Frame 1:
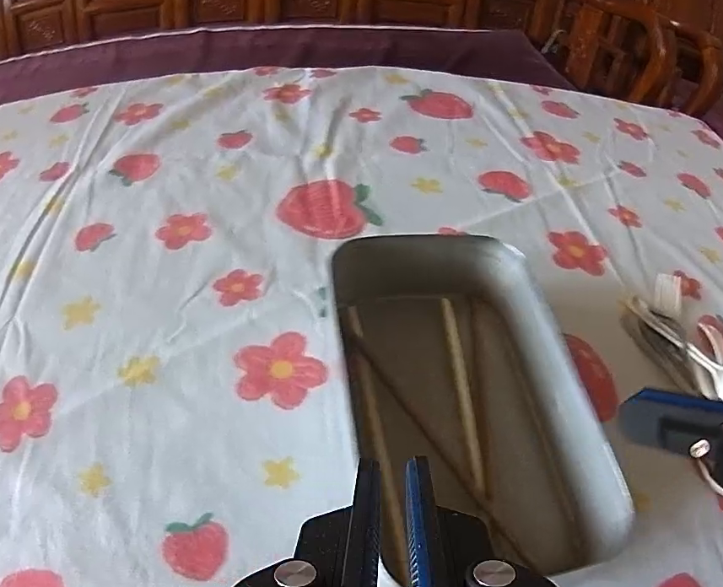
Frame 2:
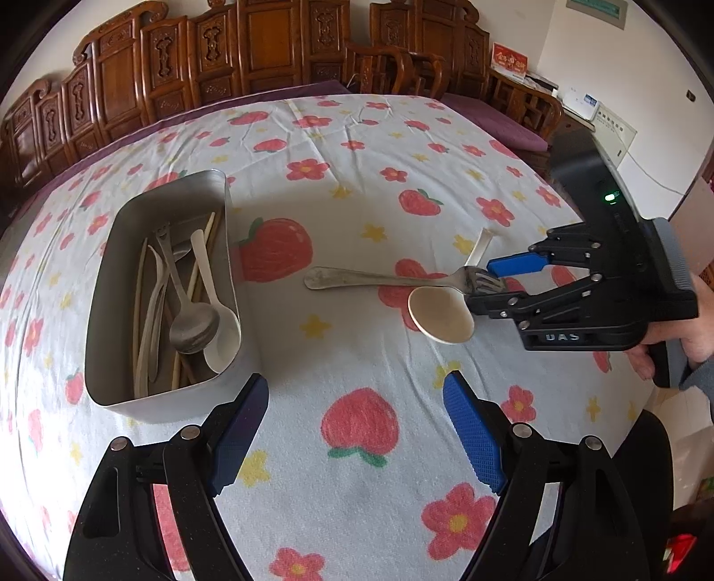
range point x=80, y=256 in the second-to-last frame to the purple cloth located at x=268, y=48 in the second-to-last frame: 76.9 cm
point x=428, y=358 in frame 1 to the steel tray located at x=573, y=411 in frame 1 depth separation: 6.5 cm
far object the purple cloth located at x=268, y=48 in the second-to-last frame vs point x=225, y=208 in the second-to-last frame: the purple cloth located at x=268, y=48 in the second-to-last frame
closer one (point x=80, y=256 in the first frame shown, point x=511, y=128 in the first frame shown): point x=80, y=256 in the first frame shown
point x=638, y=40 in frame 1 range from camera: 81.3 cm
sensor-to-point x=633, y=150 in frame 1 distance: 56.4 cm
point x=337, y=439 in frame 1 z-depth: 27.7 cm
